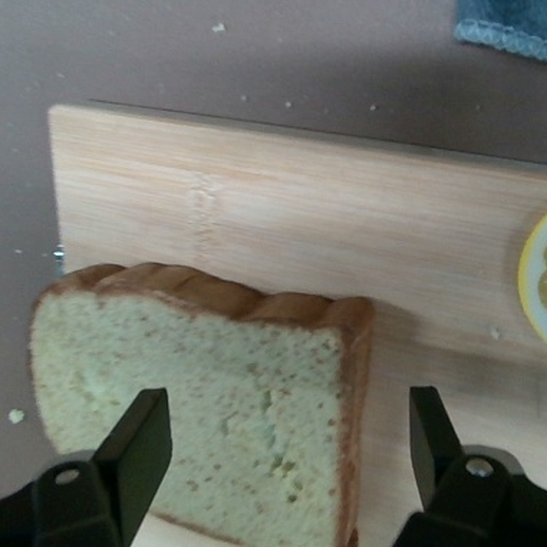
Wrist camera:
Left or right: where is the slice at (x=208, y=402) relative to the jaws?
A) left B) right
A) left
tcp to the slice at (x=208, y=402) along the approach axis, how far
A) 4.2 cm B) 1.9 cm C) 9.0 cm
A) 4.2 cm
